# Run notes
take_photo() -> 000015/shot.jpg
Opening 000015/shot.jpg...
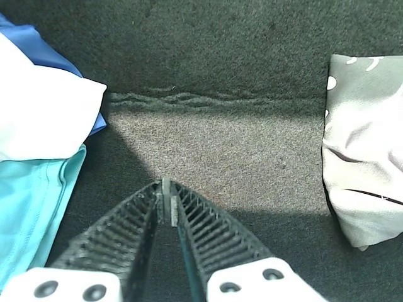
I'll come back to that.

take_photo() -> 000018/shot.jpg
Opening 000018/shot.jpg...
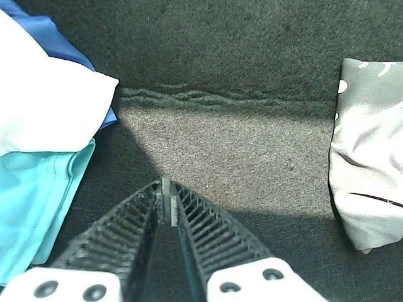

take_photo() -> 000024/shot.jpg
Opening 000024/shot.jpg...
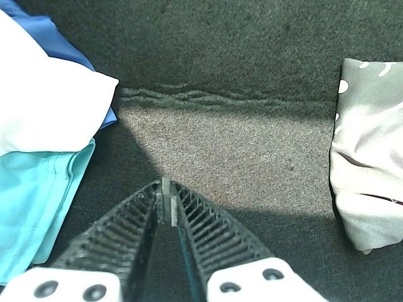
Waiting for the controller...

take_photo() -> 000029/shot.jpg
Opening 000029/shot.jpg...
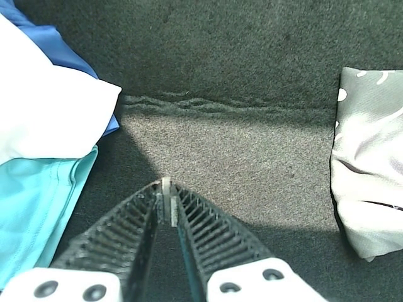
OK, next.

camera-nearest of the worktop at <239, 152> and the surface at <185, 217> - the surface at <185, 217>
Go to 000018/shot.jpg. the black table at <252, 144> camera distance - 23.4 cm
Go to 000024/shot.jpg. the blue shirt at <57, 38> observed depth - 19.4 cm
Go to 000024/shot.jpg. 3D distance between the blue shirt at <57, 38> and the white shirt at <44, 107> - 4.8 cm
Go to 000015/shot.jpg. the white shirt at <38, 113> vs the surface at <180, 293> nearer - the white shirt at <38, 113>
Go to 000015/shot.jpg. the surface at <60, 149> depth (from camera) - 20.4 cm
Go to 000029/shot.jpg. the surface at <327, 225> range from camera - 24.5 cm
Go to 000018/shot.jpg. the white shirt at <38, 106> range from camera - 19.7 cm
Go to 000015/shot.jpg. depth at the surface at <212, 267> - 8.7 cm
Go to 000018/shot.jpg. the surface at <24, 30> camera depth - 18.1 cm
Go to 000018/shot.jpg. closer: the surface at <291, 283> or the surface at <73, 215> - the surface at <291, 283>
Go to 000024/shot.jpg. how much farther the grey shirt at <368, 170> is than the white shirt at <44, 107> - 3.3 cm
